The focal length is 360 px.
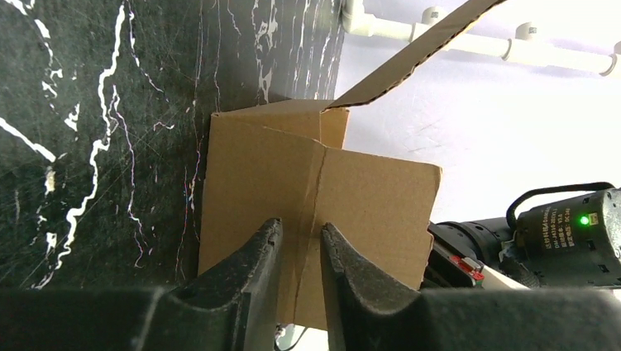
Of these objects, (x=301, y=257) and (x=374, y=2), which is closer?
(x=301, y=257)

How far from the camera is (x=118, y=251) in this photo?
0.110m

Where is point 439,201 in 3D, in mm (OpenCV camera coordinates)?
(279, 56, 774)

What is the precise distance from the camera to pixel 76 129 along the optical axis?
0.084 meters

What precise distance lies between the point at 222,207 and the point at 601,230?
205mm

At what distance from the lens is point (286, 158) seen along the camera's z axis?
0.495ft

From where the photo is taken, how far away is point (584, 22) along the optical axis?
59.3 cm

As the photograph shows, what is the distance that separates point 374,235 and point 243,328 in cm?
8.7

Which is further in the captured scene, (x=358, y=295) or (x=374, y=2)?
(x=374, y=2)

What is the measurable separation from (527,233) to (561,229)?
22mm

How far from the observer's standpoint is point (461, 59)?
0.684 m

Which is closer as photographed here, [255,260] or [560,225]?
[255,260]

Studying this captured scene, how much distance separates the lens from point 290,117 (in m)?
0.154

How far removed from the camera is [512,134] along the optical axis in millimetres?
707

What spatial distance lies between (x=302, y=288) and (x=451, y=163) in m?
0.661

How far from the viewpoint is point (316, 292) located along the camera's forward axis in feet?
0.520

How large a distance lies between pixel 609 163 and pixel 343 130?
65.9 centimetres

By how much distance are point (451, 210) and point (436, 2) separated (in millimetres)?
414

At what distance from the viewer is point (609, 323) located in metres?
0.031

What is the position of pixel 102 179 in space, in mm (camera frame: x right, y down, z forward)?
(-57, 1, 97)

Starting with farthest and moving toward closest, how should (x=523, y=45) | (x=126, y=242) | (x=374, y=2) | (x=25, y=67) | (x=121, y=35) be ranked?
(x=374, y=2), (x=523, y=45), (x=126, y=242), (x=121, y=35), (x=25, y=67)

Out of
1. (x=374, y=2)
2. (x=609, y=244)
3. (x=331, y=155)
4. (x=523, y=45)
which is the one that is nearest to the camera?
(x=331, y=155)

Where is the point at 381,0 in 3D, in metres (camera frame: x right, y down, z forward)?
(0.128, -0.315, 0.650)
